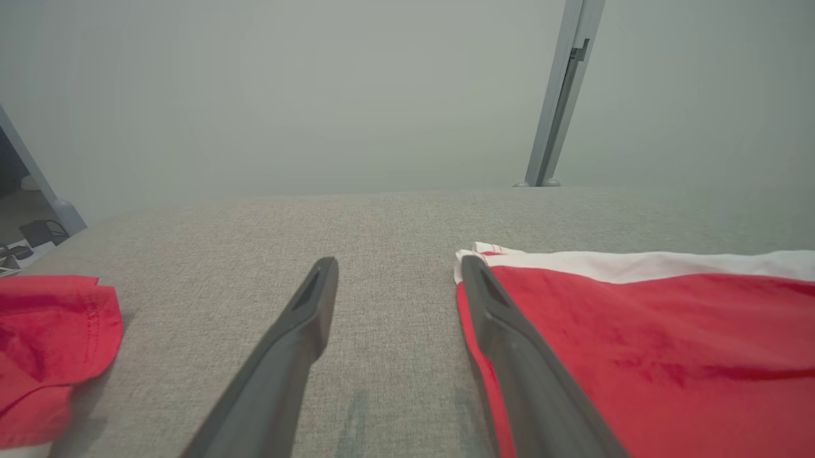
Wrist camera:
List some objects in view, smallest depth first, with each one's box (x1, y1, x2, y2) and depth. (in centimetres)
red cloth: [457, 267, 815, 458], 14.0 cm
grey metal post: [525, 0, 605, 186], 51.0 cm

